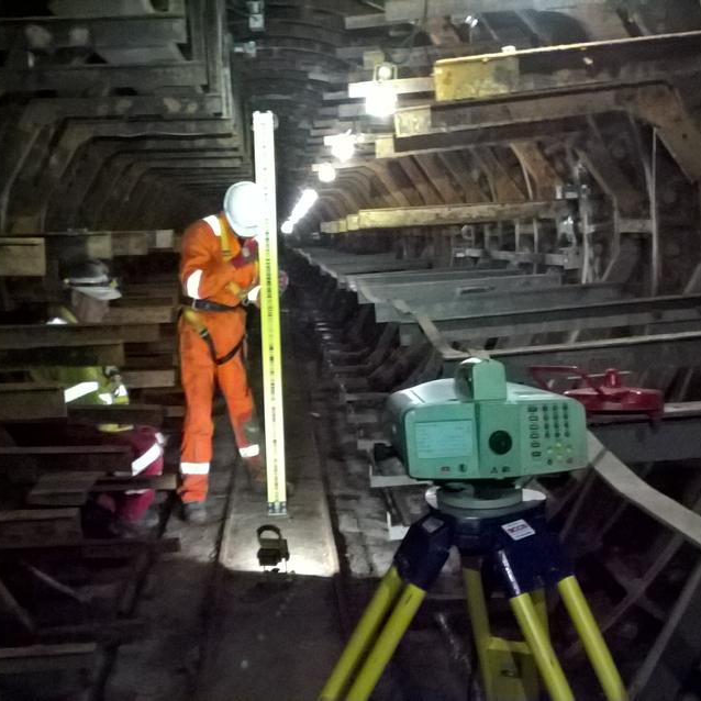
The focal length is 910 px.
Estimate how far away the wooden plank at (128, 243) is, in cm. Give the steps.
Opposite edges: (111, 245), (151, 244)
Actual size ≈ 21.6 cm
Size in pixels = sqrt((151 - 111)^2 + (245 - 244)^2) = 40 px
Depth = focal length * actual size / size in pixels = 910 * 21.6 / 40 = 491.4 cm
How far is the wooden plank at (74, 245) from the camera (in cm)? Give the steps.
Opposite edges: (46, 249), (112, 243)
Actual size ≈ 31.6 cm
Size in pixels = sqrt((112 - 46)^2 + (249 - 243)^2) = 66 px
Depth = focal length * actual size / size in pixels = 910 * 31.6 / 66 = 435.7 cm
